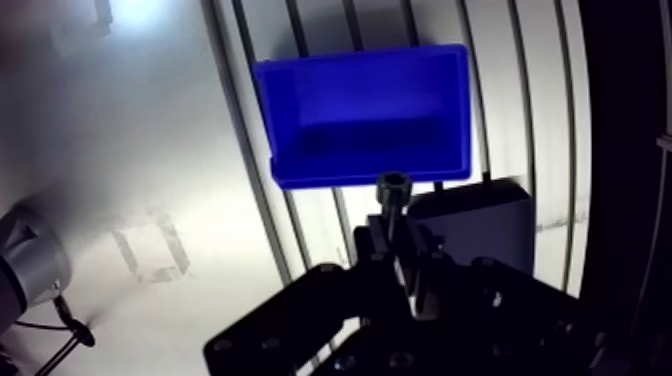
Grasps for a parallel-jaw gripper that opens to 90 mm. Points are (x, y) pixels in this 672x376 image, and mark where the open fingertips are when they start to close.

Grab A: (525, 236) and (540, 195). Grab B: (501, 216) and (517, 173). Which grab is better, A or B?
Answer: B

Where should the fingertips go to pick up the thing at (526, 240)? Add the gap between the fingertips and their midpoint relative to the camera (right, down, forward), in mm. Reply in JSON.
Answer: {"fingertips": [[494, 212], [519, 173]], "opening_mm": 47, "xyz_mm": [182, 1, 347]}

